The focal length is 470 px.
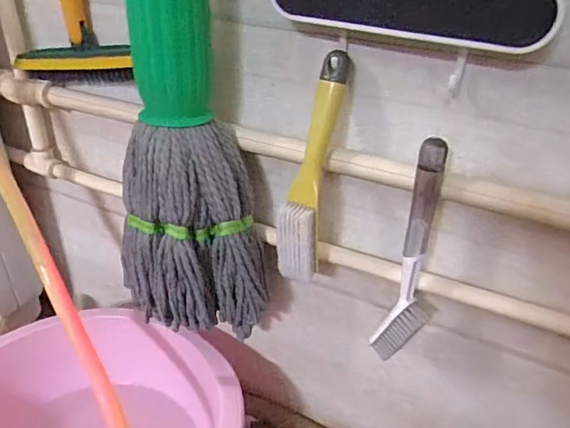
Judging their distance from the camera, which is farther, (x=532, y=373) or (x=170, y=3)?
(x=532, y=373)

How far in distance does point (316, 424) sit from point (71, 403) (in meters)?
0.365

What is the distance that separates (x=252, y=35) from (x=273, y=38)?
23 millimetres

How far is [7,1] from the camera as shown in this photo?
59.1 cm

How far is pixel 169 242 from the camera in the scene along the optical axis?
49.3 cm

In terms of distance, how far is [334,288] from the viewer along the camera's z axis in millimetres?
601

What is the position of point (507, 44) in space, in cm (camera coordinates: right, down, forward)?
(16.9, -12.9, 35.8)

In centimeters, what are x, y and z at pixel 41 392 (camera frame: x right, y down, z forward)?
(-34.7, 25.5, 67.1)

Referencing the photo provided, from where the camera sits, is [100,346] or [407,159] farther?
[100,346]

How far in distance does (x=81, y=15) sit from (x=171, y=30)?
21.3 cm

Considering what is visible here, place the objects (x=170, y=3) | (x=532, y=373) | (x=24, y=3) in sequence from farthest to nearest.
(x=24, y=3)
(x=532, y=373)
(x=170, y=3)

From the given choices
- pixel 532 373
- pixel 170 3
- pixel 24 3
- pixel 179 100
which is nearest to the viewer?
pixel 170 3

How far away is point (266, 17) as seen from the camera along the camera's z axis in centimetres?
46.4

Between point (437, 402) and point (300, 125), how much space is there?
39.4cm

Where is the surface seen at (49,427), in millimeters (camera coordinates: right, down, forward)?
(-332, 302, 667)

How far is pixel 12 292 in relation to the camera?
0.744 m

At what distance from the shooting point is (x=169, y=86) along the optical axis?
428mm

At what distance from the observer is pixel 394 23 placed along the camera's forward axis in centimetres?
40.6

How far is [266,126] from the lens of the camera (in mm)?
515

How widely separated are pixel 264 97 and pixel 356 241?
191mm

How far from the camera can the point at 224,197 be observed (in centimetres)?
47.5

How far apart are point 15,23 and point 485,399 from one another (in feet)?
2.465

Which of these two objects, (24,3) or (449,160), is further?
(24,3)
